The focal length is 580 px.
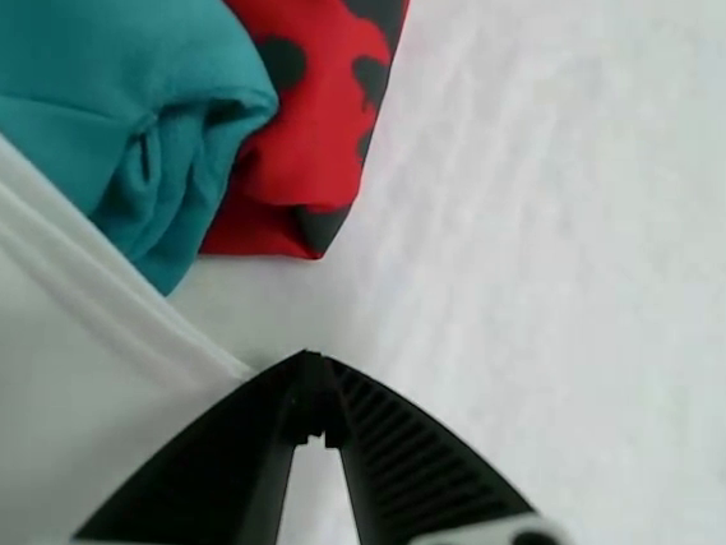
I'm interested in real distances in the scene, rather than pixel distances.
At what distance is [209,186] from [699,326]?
0.161 metres

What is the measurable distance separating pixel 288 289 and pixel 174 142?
1.92 inches

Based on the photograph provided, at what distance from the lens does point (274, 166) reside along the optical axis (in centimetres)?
11.3

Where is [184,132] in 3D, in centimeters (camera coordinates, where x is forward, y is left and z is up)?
(10.5, 3.2, 2.5)

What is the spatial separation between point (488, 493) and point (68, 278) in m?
0.081

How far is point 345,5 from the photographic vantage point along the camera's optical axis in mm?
110

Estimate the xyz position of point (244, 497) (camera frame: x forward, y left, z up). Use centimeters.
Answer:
(8.5, 1.8, -3.3)

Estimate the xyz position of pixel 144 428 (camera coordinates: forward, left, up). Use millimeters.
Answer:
(129, 49, -35)

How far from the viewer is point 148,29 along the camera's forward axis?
0.091 metres

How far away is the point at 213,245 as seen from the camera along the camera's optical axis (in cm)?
13.0

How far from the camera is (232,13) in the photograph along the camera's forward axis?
10.1 cm

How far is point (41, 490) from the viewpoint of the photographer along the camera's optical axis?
0.422 feet

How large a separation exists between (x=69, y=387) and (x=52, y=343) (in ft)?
0.037

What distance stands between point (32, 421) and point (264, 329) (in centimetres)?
5.3

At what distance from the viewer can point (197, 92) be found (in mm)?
98

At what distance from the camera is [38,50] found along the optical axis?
0.287 feet

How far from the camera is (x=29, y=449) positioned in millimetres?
124

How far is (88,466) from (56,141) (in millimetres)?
75
